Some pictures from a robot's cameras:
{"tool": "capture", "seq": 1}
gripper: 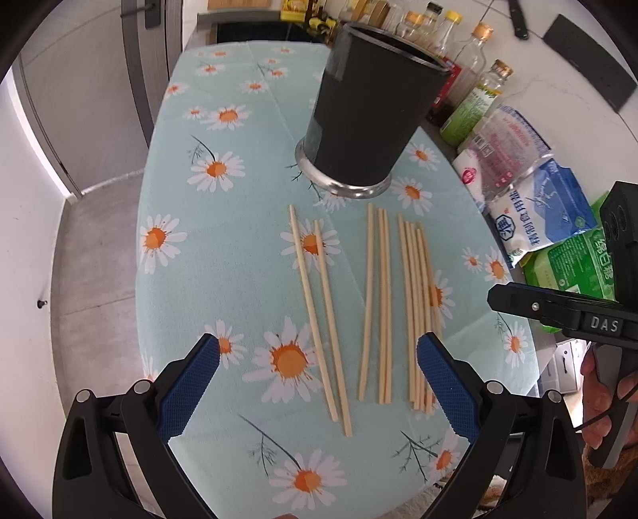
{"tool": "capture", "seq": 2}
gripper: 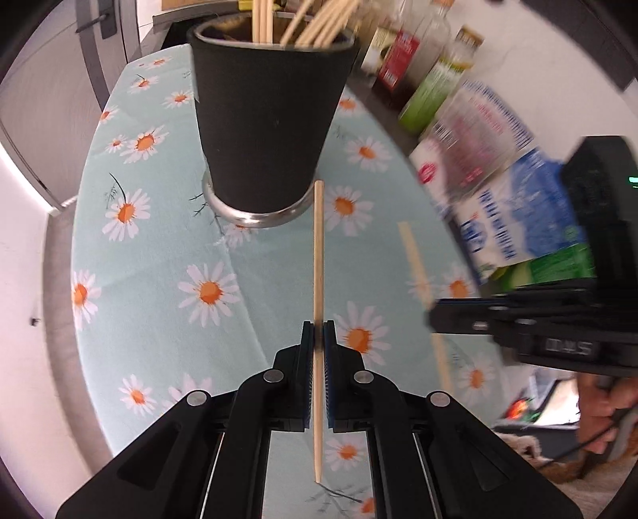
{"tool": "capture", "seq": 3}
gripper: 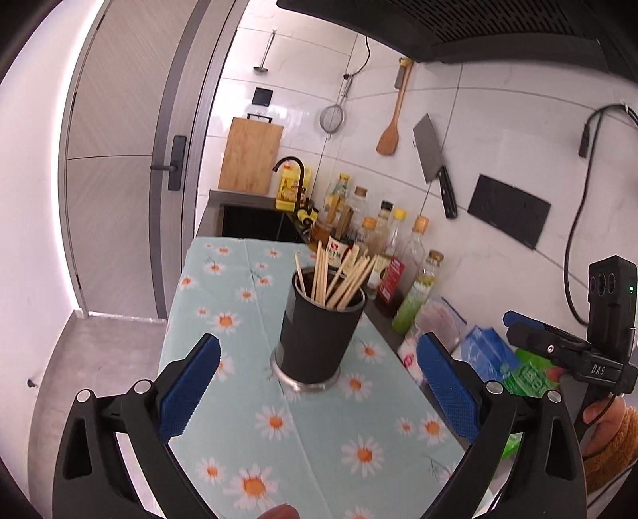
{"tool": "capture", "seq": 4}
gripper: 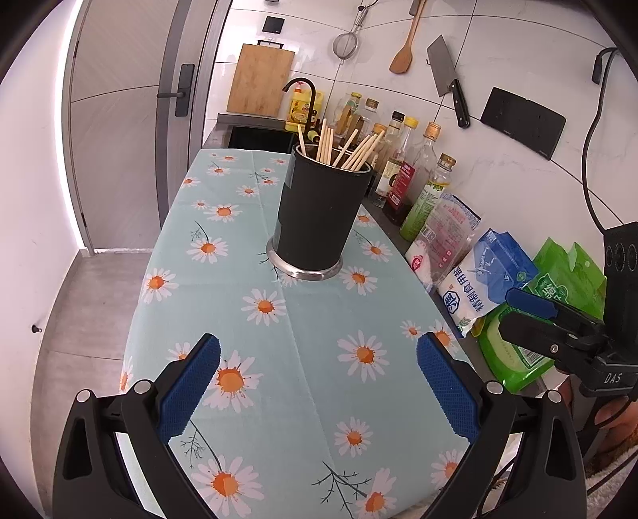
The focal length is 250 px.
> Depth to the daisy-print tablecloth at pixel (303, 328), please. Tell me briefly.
Around 11.3 inches.
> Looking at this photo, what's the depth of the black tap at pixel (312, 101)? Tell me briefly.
Depth: 36.1 inches.
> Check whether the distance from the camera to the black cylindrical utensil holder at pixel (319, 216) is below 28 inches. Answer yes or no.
Yes.
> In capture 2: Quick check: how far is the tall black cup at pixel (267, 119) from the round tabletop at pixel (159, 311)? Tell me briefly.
Around 6.7 inches, point to point.
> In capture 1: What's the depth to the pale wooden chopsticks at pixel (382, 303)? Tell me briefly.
It's roughly 8.5 inches from the lens.
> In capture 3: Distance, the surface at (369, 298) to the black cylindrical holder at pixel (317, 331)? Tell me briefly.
The distance is about 14.8 inches.
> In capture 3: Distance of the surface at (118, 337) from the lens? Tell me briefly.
It's 45.0 inches away.
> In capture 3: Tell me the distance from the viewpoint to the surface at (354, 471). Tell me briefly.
Depth: 9.5 inches.
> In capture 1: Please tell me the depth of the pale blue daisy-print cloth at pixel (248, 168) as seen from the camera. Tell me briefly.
Estimated at 9.5 inches.
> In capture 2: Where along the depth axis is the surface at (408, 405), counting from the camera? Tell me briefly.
The surface at (408, 405) sits about 2.7 inches away.
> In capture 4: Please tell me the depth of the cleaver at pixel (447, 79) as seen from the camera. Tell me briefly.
15.5 inches or so.
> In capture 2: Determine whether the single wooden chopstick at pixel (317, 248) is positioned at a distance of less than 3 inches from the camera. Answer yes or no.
No.
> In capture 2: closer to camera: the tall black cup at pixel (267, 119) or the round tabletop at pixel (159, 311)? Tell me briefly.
The tall black cup is closer to the camera.
